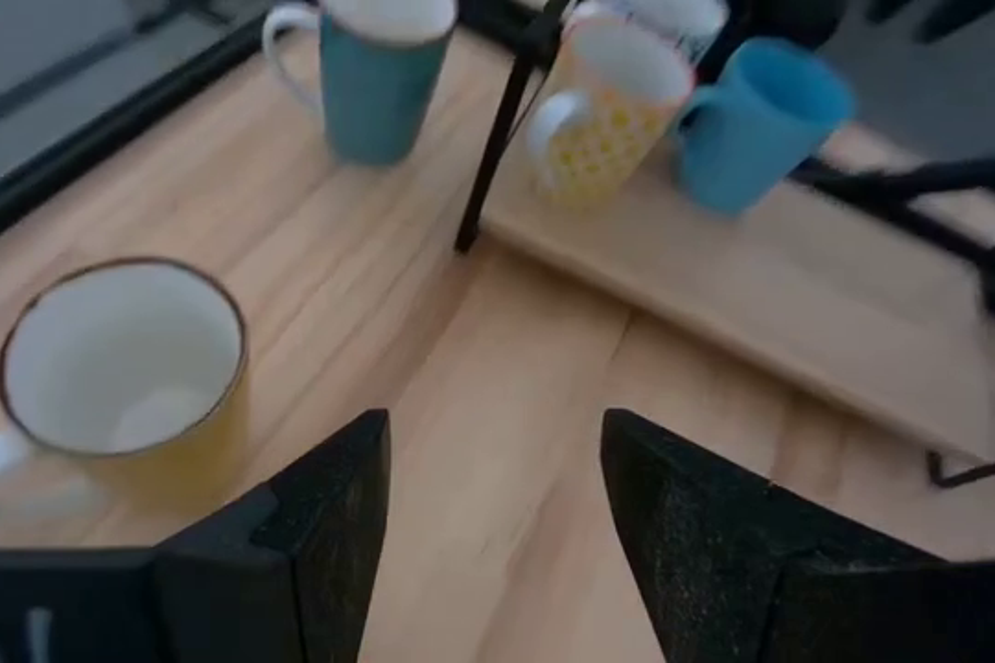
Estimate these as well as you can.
Would cropping away the right half of this picture keep the blue mug seen at column 730, row 162 in view?
no
Which half of the photo would a careless crop have to discard to lose the blue mug seen at column 730, row 162, left or right?
right
